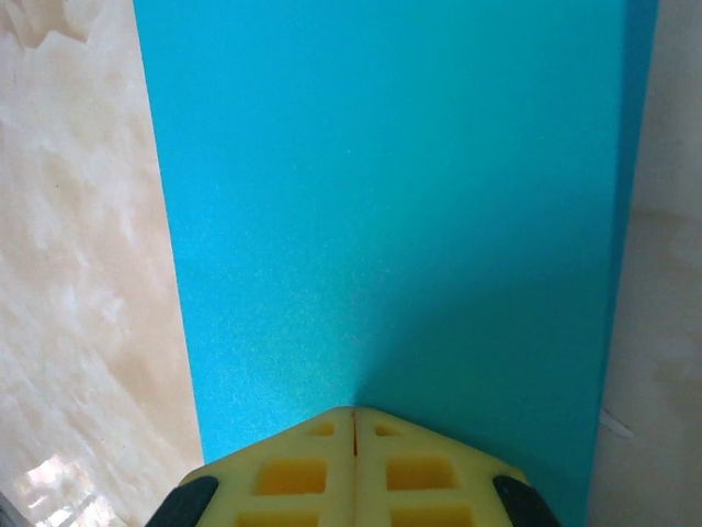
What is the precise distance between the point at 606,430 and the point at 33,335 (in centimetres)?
21.1

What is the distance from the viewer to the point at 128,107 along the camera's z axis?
10.8 cm

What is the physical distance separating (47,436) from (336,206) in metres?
0.216

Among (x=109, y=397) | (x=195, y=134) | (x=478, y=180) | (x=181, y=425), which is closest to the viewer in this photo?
(x=478, y=180)

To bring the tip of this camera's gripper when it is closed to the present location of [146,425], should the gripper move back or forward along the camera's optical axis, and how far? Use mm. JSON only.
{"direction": "forward", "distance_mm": 55}

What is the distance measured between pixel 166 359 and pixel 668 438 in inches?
4.82

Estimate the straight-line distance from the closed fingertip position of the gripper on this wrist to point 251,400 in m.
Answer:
0.028

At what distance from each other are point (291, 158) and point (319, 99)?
0.47 inches

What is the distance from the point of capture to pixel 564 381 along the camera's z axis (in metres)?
0.062

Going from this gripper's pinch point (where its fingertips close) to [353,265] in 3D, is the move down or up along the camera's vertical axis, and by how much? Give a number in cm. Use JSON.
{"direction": "up", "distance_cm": 3.6}

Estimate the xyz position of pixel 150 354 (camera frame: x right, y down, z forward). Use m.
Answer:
(-0.063, 0.027, 0.134)

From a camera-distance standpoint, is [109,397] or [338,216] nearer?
[338,216]

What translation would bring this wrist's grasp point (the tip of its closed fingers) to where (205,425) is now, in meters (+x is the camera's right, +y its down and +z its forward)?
(-0.042, 0.009, 0.029)

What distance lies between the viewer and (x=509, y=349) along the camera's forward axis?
2.58 inches

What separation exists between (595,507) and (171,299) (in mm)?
107

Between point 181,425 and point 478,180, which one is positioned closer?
point 478,180

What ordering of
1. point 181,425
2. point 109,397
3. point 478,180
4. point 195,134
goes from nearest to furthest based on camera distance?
point 478,180
point 195,134
point 181,425
point 109,397

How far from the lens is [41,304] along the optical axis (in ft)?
0.558

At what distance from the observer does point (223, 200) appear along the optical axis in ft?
0.300

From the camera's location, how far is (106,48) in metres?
0.107

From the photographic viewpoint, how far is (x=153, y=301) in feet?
0.411

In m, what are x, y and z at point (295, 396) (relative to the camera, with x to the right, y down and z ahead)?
(-0.012, 0.029, 0.096)

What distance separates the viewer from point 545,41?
52 mm

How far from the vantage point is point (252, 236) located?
9.0 cm

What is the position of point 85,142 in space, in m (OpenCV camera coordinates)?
(-0.077, -0.036, 0.123)

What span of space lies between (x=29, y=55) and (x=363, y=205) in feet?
0.405

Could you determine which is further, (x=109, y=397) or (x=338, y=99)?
(x=109, y=397)
